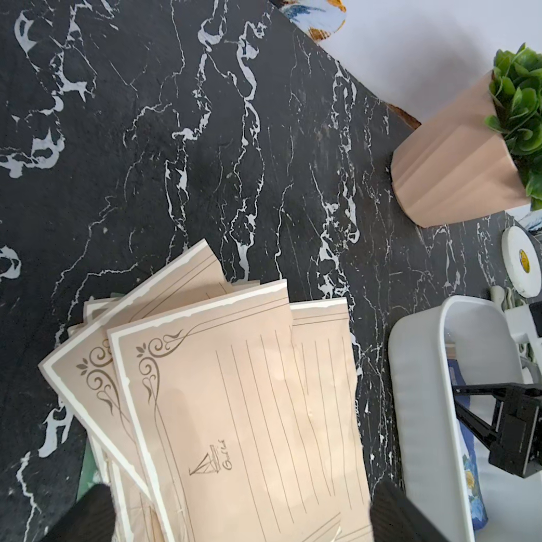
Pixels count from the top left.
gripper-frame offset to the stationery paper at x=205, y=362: left by 2.5 cm, down by 4.1 cm, forward by 11.7 cm
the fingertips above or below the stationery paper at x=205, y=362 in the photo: below
